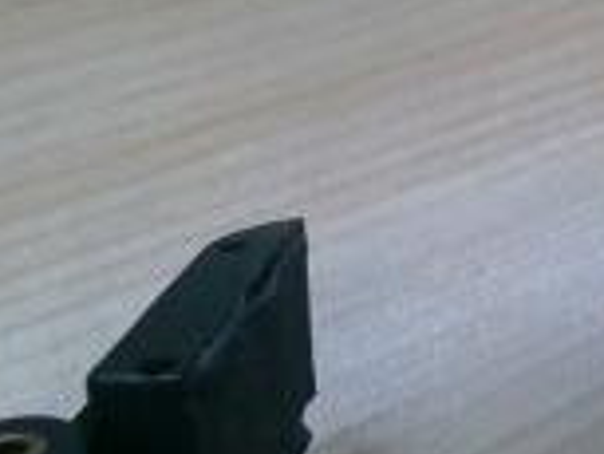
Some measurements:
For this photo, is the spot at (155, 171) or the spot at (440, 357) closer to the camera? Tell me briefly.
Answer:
The spot at (440, 357).
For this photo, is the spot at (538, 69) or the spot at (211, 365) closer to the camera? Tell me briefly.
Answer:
The spot at (211, 365).
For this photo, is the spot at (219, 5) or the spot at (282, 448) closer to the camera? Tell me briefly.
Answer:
The spot at (282, 448).
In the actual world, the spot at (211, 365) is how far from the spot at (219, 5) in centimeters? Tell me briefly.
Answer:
Just about 11 cm.
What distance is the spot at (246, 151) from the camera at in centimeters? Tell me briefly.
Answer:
The depth is 15 cm.
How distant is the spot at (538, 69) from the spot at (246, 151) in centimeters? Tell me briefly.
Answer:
About 5 cm, straight-line.
